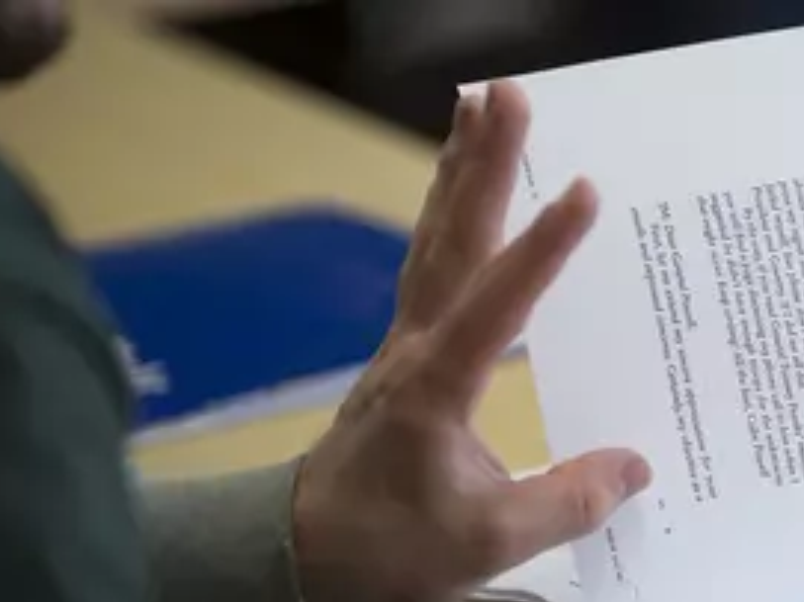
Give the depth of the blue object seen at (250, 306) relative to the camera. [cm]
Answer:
Approx. 181.0 cm
